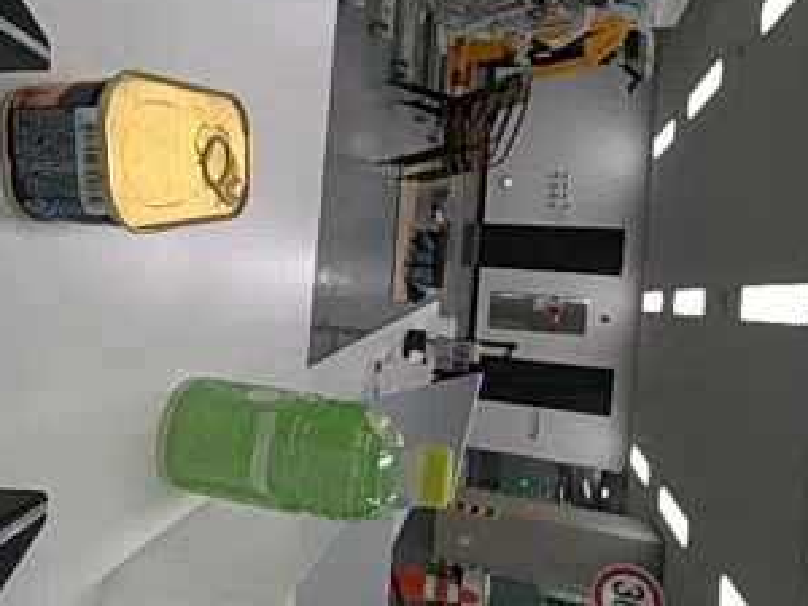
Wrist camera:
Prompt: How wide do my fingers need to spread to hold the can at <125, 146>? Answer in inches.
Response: 2.1

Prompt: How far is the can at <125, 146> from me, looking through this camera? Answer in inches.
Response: 8.0

